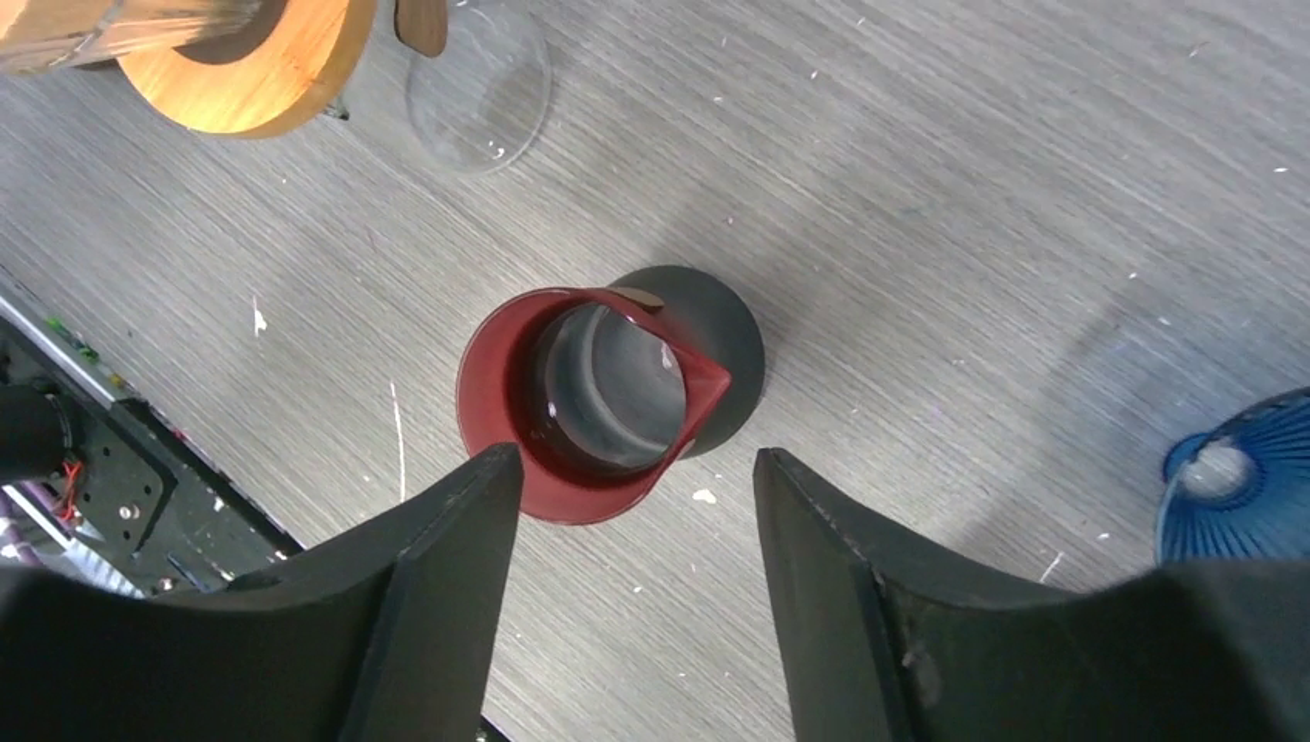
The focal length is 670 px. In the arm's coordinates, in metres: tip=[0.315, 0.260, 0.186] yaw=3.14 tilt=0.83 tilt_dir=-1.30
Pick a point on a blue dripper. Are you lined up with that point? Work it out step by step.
Blue dripper: pixel (1236, 479)
Spot straight below the gripper: (682, 427)
Offset right in the image ≈ 0.196 m
Offset up in the image ≈ -0.032 m
Image right, in the arm's axes = (cos(yaw), sin(yaw)) = (cos(3.14), sin(3.14)) = (-1.000, 0.002)
Image up, in the arm's axes = (-sin(yaw), cos(yaw)) = (-0.002, -1.000)
Move = offset right * image right + offset up * image up = 0.196 * (-1.000, 0.002) + (-0.032) * (-0.002, -1.000) = (-0.196, 0.032) m
New position = tip + move = (0.315, 0.260) + (-0.196, 0.032) = (0.119, 0.292) m
Length of the move = sqrt((-0.196)^2 + 0.032^2) = 0.199 m
Lined up (within 0.02 m)? 0.199 >= 0.02, so no
